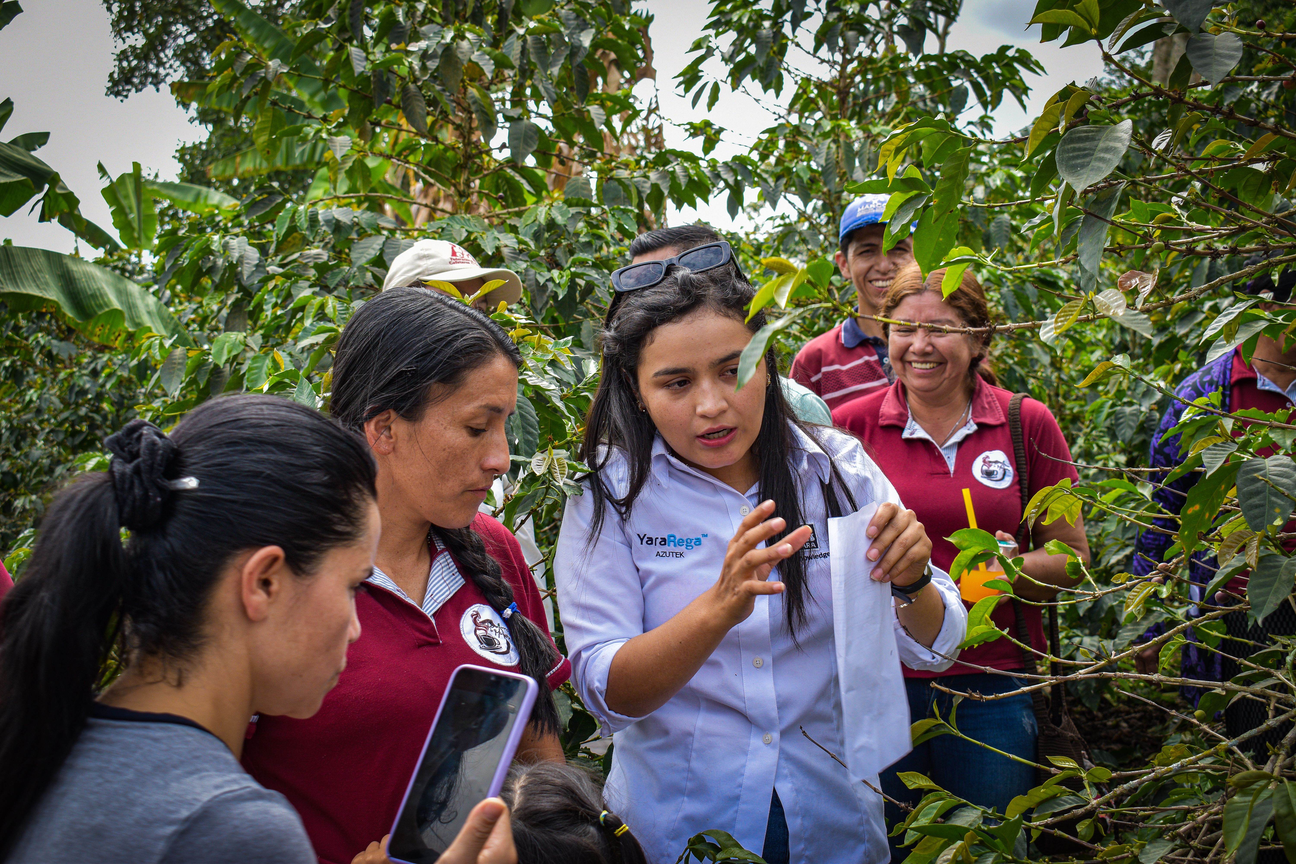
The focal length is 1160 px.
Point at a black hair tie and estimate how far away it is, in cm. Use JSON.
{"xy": [141, 473], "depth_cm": 87.6}
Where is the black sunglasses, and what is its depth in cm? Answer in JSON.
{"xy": [682, 259], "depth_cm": 132.3}
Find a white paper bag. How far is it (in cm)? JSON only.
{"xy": [864, 652], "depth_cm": 116.6}
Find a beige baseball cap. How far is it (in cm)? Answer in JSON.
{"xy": [448, 270], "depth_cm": 176.7}
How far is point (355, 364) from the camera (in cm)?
122.6
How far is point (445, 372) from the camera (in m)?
1.205
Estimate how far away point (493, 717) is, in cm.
99.0
